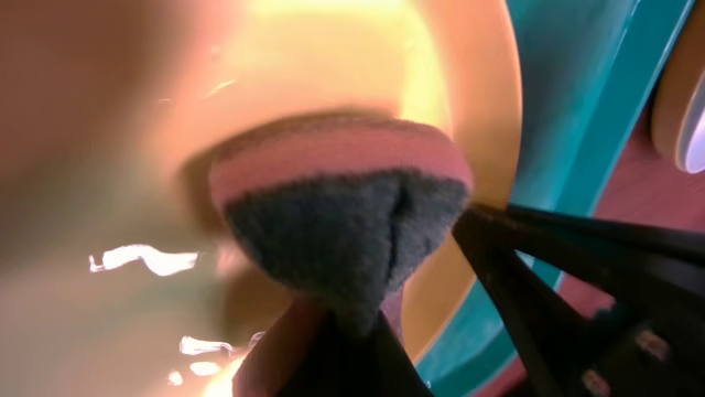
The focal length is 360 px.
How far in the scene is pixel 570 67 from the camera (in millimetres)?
148

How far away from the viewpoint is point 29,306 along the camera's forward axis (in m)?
0.082

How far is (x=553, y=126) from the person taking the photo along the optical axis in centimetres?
16.3

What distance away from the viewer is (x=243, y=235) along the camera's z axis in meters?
0.087

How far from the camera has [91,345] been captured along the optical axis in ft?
0.309

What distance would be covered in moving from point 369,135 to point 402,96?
0.020 metres

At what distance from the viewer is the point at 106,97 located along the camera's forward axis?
7.0cm

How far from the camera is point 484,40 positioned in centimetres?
9.7

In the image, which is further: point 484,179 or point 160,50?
point 484,179

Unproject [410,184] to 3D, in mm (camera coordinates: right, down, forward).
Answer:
(14, -4, 90)

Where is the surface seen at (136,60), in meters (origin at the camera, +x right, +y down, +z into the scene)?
(-0.043, -0.027, 0.070)

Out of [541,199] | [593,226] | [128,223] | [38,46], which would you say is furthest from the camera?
[541,199]

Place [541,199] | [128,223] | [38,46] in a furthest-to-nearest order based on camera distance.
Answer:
[541,199]
[128,223]
[38,46]

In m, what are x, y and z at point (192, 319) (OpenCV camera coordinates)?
(-0.048, 0.036, 0.107)

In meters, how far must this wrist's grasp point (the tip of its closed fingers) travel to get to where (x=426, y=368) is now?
0.152

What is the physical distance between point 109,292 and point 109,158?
0.037 metres

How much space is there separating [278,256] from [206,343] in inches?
2.03

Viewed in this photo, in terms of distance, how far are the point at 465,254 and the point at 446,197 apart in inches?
1.86

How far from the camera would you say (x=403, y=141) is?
95 millimetres

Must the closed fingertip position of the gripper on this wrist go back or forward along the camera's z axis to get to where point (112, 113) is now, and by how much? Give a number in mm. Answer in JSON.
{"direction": "back", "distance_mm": 23}

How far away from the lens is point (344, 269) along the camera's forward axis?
3.31 inches

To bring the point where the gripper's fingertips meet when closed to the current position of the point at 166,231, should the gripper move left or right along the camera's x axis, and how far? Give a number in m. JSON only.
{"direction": "left", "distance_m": 0.046}

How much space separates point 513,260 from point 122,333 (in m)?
0.125

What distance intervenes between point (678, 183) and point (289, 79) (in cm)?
37.8

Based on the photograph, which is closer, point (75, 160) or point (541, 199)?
point (75, 160)

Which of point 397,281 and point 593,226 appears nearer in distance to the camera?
point 397,281

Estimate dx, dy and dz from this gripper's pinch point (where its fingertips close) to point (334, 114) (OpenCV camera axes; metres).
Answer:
(-0.004, -0.057, 0.002)
